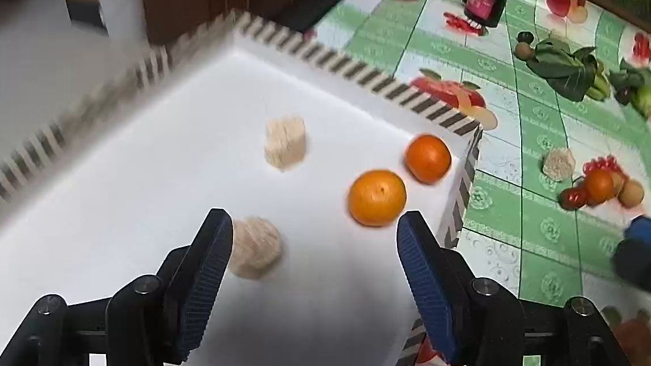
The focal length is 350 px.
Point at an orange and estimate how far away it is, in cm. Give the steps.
Position in the image: (376, 200)
Edge pixels: (347, 198), (406, 198)
Size in the image = 406 - 347 = 59 px
True size: about 3.3 cm
Distance from the camera = focal length * true size / size in the image = 350 * 3.3 / 59 = 19.6 cm
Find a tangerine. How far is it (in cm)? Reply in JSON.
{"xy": [597, 183], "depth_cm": 22.1}
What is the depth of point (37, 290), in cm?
13.3
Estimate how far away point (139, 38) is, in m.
1.680
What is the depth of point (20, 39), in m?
1.710
